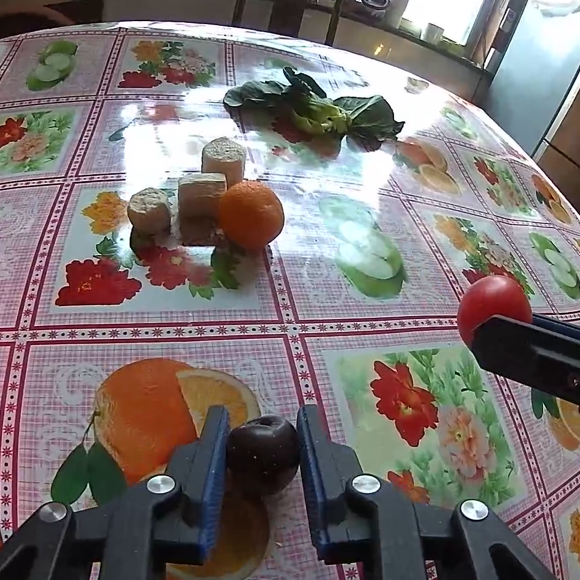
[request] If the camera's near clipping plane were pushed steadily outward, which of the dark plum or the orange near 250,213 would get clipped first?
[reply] the dark plum
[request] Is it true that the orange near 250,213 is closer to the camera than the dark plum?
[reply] no
